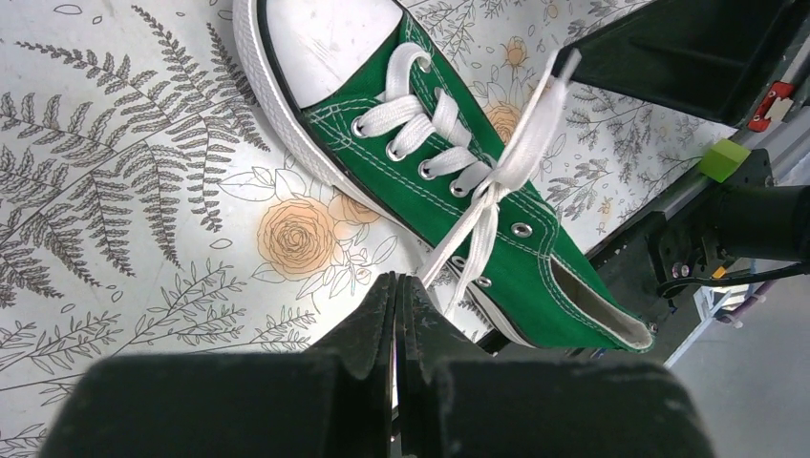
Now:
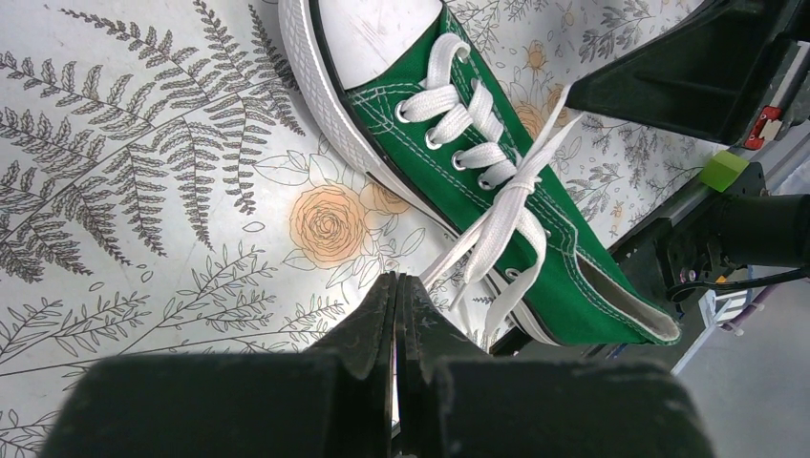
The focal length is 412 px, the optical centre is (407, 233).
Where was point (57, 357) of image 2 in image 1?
[34, 375]
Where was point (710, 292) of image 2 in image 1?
[704, 287]
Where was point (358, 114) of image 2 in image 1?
[316, 132]
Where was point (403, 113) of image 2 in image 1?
[360, 128]
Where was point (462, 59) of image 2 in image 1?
[424, 68]
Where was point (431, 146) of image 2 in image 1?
[394, 158]
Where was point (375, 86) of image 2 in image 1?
[329, 104]
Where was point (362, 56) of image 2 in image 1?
[314, 75]
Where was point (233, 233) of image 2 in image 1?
[200, 250]
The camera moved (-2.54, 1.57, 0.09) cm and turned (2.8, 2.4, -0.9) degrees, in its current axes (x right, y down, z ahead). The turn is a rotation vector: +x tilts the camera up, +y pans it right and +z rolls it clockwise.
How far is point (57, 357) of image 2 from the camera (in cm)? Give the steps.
Match in image 1: (34, 375)
Lens distortion: small
Without the rotation = (34, 375) rotated by (-2.8, -2.4, 0.9) degrees = (-9, 398)
Disparity in x = -9 − 57 = -66 px
Pixels from centre = -9 − 407 = -416 px
Depth = (focal length × move right − pixels from centre × move ahead) / disparity = (412 × (-2.54) − (-416) × 0.09) / (-66) = (-1046.48 − (-37.44)) / (-66) = -1009.04 / (-66) = 15.3 cm
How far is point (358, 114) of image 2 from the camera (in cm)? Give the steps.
Match in image 1: (316, 132)
Lens distortion: small
Without the rotation = (316, 132) rotated by (-2.8, -2.4, 0.9) degrees = (300, 151)
Disparity in x = 300 − 358 = -58 px
Pixels from centre = 300 − 407 = -107 px
Depth = (focal length × move right − pixels from centre × move ahead) / disparity = (412 × (-2.54) − (-107) × 0.09) / (-58) = (-1046.48 − (-9.63)) / (-58) = -1036.85 / (-58) = 17.9 cm
